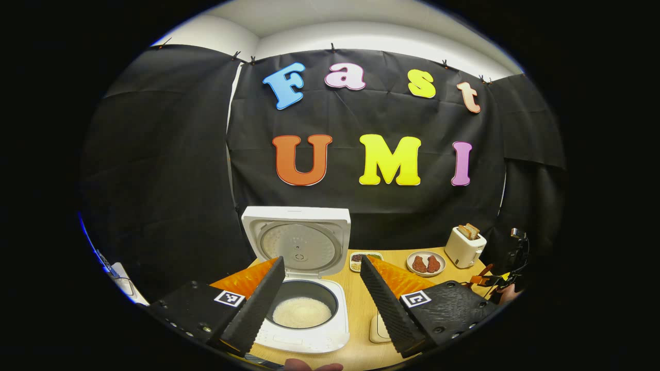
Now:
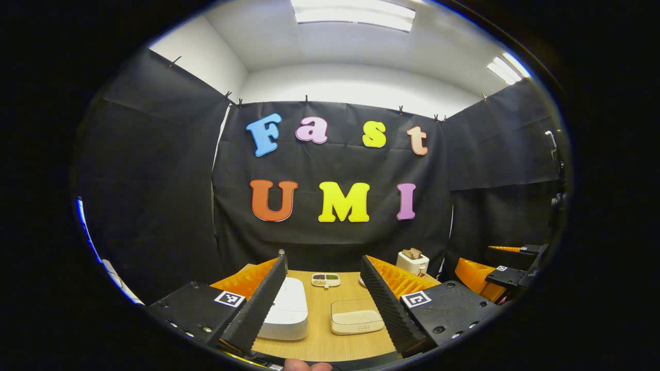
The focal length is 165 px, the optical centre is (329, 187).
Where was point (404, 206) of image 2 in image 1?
[459, 169]
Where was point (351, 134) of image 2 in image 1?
[394, 81]
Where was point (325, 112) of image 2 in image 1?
[358, 58]
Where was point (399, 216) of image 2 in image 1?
[453, 181]
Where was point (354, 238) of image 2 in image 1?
[402, 206]
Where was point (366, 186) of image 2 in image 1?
[417, 141]
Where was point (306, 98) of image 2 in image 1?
[332, 46]
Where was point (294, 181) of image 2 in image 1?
[327, 134]
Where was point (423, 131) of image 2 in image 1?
[472, 88]
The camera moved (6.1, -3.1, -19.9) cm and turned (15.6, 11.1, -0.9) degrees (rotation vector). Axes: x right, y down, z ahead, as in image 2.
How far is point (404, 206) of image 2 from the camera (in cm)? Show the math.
In image 1: (459, 169)
Lens distortion: too large to triangulate
Depth ≈ 100.5 cm
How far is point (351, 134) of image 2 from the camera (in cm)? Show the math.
In image 1: (394, 81)
Lens distortion: too large to triangulate
Depth ≈ 107.7 cm
